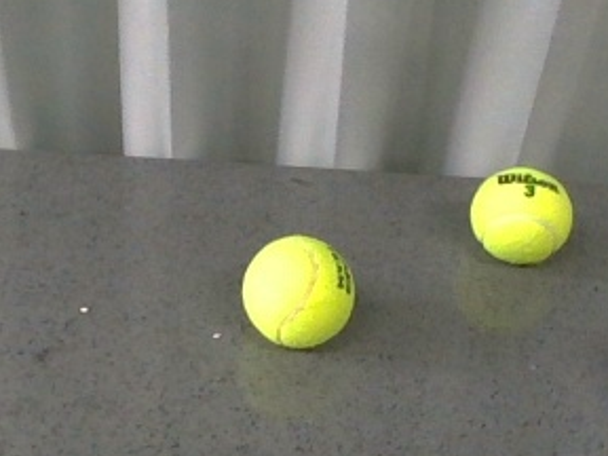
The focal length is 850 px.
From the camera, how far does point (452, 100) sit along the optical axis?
0.71 meters

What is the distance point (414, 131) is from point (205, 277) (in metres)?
0.25

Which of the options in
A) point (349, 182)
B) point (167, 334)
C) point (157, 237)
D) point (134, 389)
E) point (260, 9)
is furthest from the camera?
point (349, 182)

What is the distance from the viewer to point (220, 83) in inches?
26.86

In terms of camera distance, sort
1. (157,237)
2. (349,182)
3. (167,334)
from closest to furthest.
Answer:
(167,334)
(157,237)
(349,182)

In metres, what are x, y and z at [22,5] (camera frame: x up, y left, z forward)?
(0.174, 0.220, 0.636)

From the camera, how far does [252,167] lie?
2.327 ft

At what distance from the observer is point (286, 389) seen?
48.8 centimetres

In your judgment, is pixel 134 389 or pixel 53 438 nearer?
pixel 53 438

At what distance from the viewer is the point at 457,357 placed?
52.7cm

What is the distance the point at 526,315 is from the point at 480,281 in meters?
0.04

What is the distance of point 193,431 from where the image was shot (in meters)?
0.45

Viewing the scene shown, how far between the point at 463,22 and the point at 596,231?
0.19 metres

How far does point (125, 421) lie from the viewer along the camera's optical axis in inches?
17.82

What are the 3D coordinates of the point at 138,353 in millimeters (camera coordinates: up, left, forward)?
(-75, 99, 498)

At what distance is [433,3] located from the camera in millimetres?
658

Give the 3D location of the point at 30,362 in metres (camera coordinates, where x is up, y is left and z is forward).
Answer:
(-0.078, 0.160, 0.482)

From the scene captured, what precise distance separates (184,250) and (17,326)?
0.14 m

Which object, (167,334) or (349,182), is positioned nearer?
(167,334)

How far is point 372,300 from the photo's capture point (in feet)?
1.87

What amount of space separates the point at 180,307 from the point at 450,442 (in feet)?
0.61

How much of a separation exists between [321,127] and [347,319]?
229 mm
